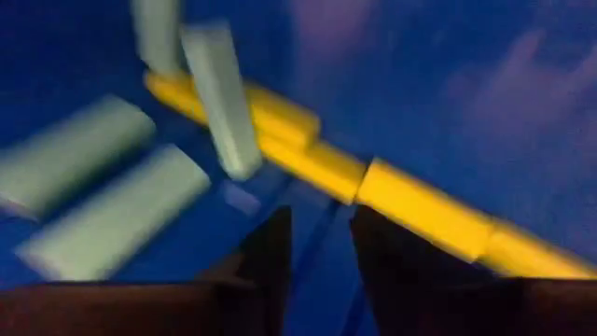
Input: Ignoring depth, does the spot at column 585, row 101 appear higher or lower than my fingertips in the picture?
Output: The spot at column 585, row 101 is higher in the picture.
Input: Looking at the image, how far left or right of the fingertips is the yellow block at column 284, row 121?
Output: That's 18 mm left.
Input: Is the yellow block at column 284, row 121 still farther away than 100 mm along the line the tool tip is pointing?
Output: no
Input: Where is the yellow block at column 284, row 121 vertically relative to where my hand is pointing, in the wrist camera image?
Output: About 20 mm up.
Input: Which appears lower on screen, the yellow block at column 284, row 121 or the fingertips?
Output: In the frame, the fingertips appear lower than the yellow block at column 284, row 121.
